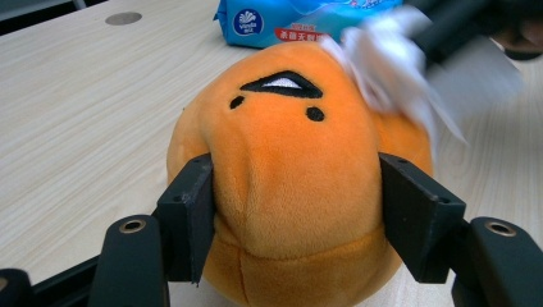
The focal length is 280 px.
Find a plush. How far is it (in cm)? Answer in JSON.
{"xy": [288, 129], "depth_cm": 8.3}
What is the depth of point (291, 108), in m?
0.087
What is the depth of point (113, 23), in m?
0.382
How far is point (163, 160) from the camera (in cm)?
20.9
